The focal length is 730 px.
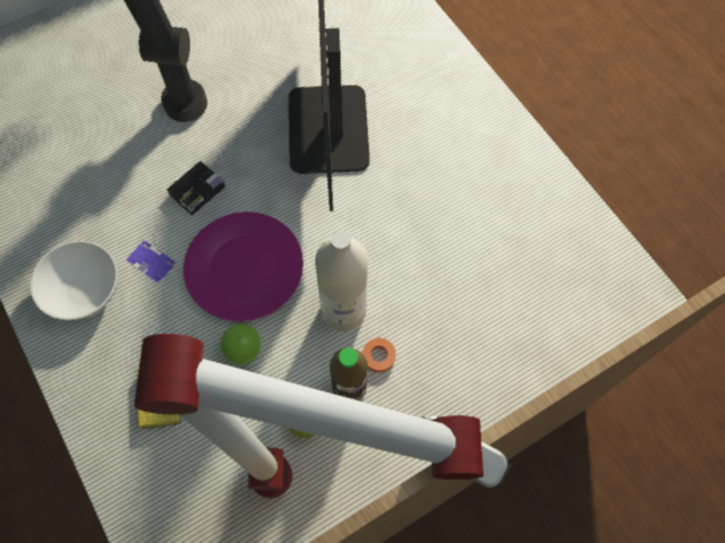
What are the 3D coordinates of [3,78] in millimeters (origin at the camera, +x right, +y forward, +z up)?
(-797, 1619, 429)

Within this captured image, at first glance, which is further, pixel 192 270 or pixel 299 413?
pixel 192 270

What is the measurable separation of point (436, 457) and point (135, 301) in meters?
0.830

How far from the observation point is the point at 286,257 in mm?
1440

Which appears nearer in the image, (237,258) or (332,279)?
(332,279)

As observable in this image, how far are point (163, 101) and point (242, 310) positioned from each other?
0.508m

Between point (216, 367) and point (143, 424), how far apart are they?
2.266 feet

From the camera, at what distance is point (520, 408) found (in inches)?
40.29

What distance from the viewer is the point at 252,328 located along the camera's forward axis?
1.335 m

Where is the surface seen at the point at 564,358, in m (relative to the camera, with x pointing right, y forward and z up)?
(0.381, 1.373, -0.163)

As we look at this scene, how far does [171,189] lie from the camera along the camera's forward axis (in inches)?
58.23

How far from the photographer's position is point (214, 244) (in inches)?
57.18

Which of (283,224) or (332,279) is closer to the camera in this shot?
(332,279)

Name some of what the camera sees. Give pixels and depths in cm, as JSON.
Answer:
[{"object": "bottle", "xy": [342, 282], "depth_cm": 117.3}, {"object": "plate", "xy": [242, 266], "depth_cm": 143.8}, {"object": "card", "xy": [151, 261], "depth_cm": 144.4}, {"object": "monitor", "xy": [309, 118], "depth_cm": 157.2}]

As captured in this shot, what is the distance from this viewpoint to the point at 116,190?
1.508 m

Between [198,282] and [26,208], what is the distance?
15.92 inches

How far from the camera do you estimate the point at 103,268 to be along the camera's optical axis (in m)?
1.422

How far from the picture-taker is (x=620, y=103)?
101.99 inches
